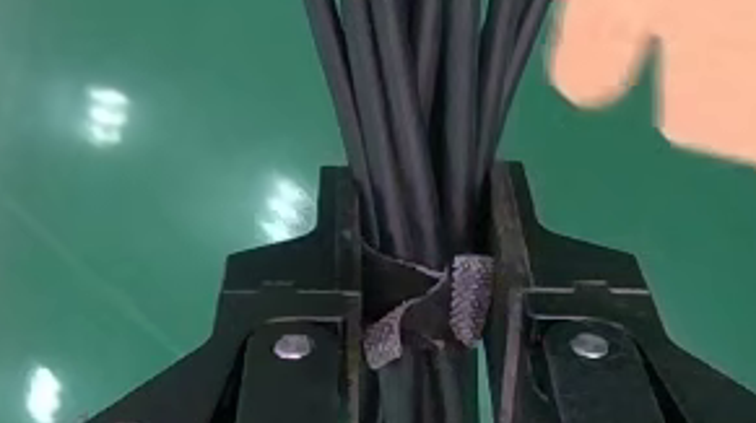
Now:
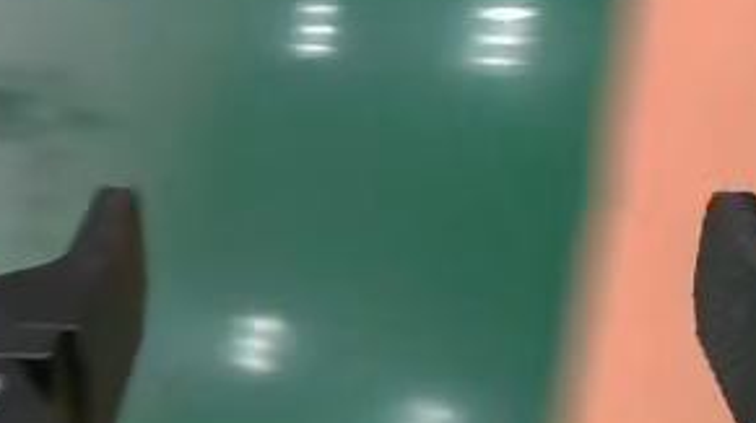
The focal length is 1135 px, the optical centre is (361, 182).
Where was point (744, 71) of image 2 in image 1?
out of view
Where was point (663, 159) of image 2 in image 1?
out of view
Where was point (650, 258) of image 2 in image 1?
out of view
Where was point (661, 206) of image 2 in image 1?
out of view
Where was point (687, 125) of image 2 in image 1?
out of view
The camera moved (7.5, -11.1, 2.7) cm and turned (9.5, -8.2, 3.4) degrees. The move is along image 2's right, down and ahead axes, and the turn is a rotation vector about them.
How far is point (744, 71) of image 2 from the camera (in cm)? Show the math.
Match in image 1: out of view, so can't triangulate
Depth by eye: about 41.5 cm
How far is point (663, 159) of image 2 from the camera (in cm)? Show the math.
Match in image 1: out of view, so can't triangulate
Depth by eye: about 44.2 cm
